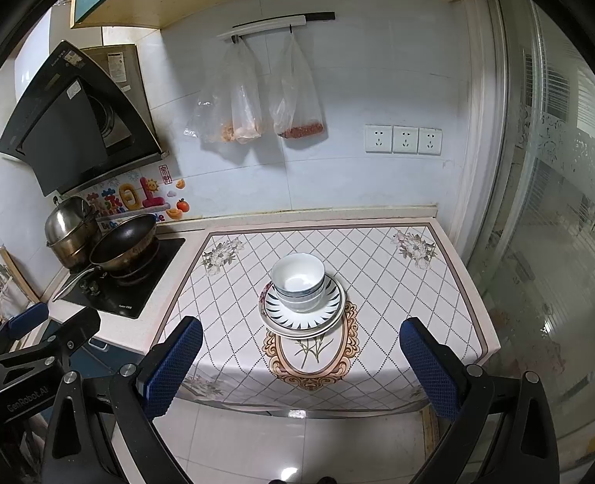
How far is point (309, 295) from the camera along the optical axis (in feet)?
1.574

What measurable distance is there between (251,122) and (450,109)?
0.621 metres

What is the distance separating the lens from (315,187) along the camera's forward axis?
2.646 ft

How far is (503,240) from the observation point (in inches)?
20.44

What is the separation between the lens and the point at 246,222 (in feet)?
2.958

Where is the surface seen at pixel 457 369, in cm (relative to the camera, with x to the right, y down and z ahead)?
(5.9, 4.7, 6.5)

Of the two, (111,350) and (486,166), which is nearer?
(486,166)

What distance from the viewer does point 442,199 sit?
77.2 cm

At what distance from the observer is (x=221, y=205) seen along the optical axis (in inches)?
34.68

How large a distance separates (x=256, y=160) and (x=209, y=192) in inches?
9.07

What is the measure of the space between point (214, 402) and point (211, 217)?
2.293ft

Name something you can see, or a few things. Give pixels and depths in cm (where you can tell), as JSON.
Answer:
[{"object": "glass door", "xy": [554, 219]}, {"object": "cloth-covered table", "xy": [399, 297], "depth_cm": 55.7}]

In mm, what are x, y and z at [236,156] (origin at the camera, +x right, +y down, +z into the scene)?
(-206, -288, 752)

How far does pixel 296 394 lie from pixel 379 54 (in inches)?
37.17

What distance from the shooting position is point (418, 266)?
0.632 meters

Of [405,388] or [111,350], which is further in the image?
[111,350]

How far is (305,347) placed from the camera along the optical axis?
0.486 m

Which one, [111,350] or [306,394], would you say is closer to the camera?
[306,394]
